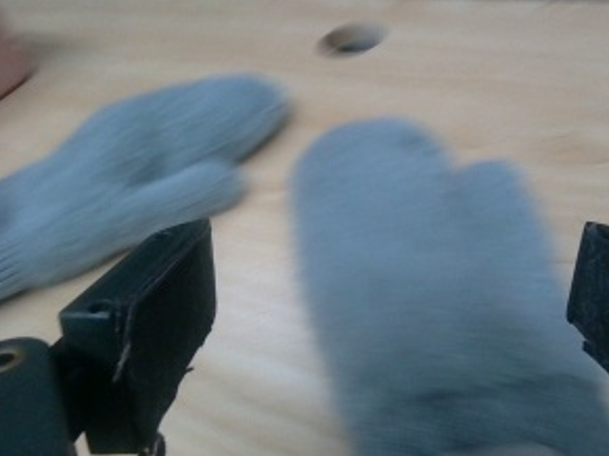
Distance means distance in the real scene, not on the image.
Input: Point [185, 442] to point [126, 67], how far?
Output: approximately 12.7in
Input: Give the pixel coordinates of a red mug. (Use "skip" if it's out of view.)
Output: skip
Input: I want the one farther from the camera, point [570, 279] or point [84, 105].
Output: point [84, 105]
Input: At which pixel can you see any mitten, and how far away, in inches? (Use "skip" if it's out of view.)
Output: [438, 321], 6.2in
